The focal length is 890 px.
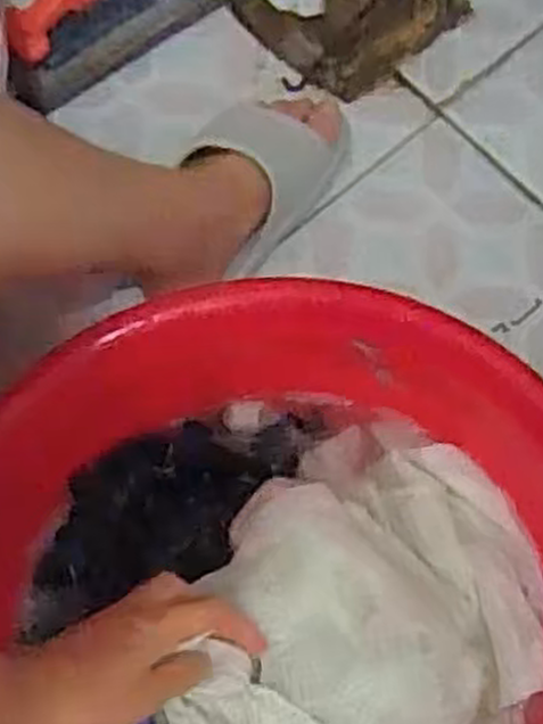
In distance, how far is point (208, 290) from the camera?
0.553m

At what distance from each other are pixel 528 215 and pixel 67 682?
0.525 meters

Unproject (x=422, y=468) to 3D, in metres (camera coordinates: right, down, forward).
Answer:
(0.100, 0.070, 0.578)

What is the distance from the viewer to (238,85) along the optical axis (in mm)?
808

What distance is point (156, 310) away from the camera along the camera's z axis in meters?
0.550

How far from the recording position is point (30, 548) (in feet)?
1.763

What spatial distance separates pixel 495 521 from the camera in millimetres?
557

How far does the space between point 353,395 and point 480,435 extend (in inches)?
3.44

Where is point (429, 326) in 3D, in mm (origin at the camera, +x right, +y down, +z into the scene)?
(95, -21, 536)

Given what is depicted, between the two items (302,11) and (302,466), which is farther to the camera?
(302,11)

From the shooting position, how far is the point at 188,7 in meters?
0.814

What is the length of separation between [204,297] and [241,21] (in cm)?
36.2

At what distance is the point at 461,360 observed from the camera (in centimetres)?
53.7

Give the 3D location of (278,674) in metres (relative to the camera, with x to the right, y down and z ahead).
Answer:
(0.003, 0.178, 0.494)

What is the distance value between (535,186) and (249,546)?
41.1 cm

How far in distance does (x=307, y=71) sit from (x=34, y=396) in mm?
401

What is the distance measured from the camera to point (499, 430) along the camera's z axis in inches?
21.65

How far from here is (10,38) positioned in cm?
75.6

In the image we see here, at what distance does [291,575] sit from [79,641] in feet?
0.438
